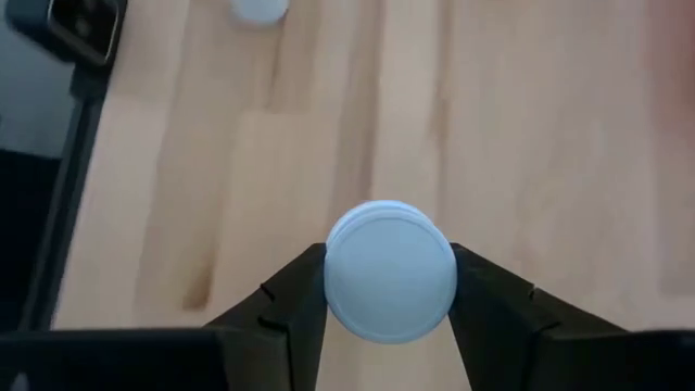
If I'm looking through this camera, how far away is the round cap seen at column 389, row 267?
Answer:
around 8.8 cm
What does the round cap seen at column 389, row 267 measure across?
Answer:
around 3.4 cm
